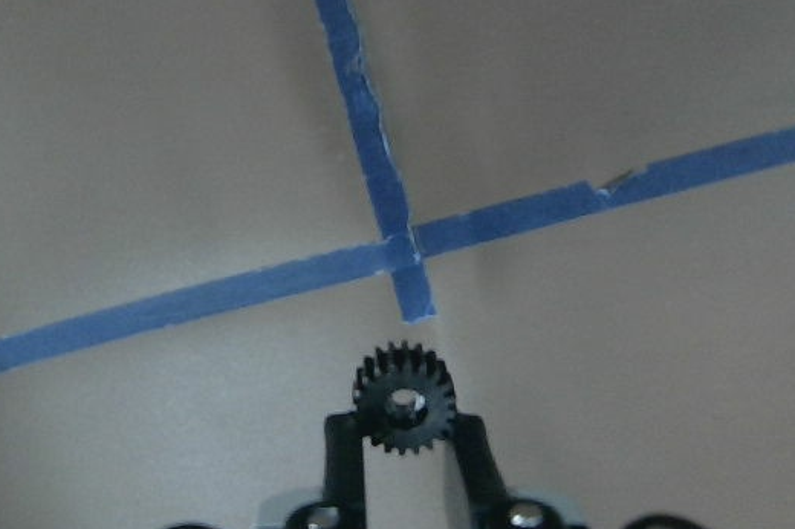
Tell me how wide the small black toothed bearing gear @ (402, 386) is. [mm] Roughly is fine. Tell me briefly.
Answer:
21 millimeters
distance camera the small black toothed bearing gear @ (402, 386)
[mm] Roughly is fine. Tell me briefly.
Answer:
Depth: 149 millimeters.
